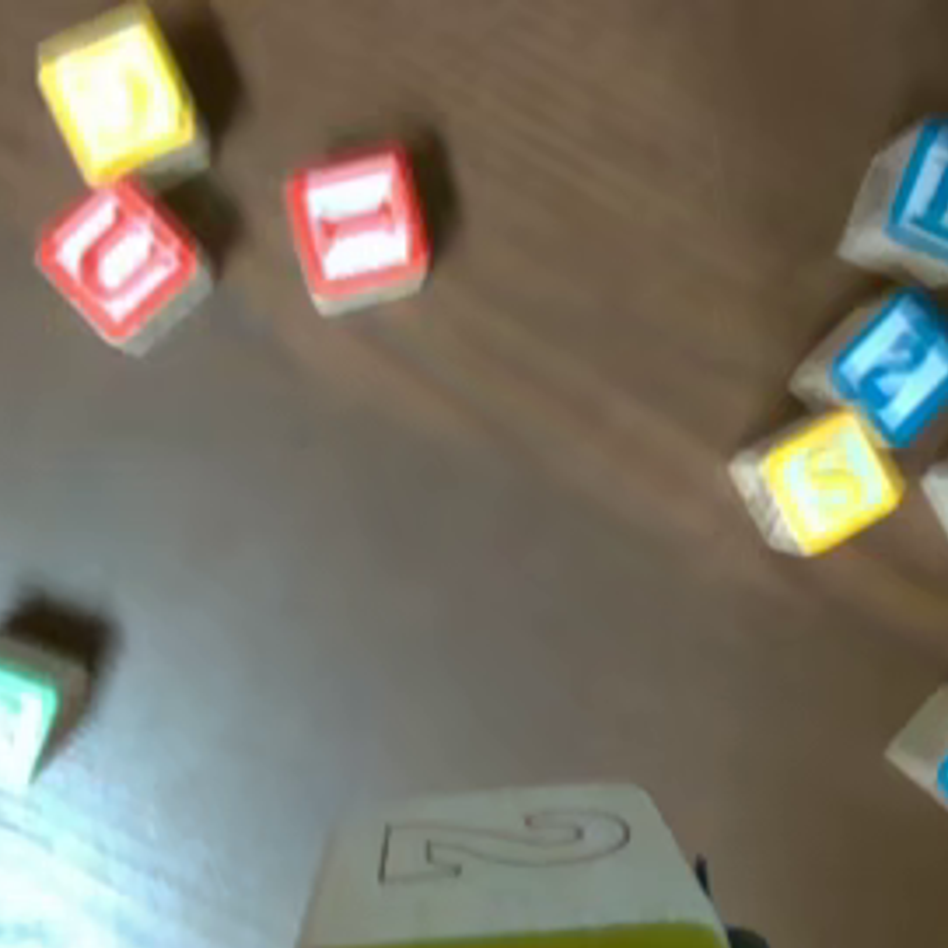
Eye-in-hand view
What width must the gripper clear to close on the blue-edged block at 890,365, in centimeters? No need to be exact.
4
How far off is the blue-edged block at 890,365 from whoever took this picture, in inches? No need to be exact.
12
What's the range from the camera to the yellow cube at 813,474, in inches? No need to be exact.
12
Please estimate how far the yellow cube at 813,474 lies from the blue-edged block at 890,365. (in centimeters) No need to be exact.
3
